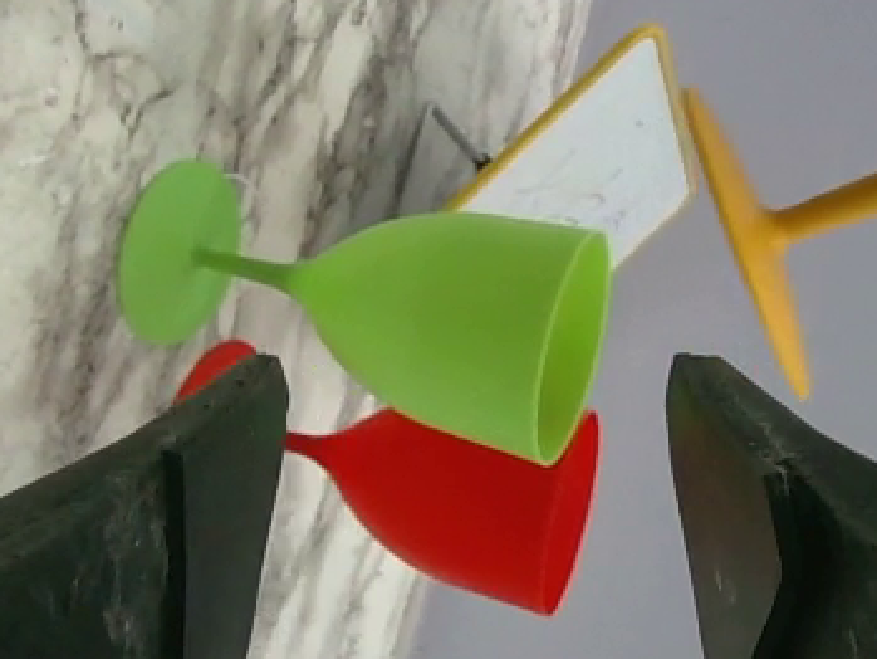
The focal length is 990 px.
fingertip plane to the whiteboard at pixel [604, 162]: 32.0 centimeters
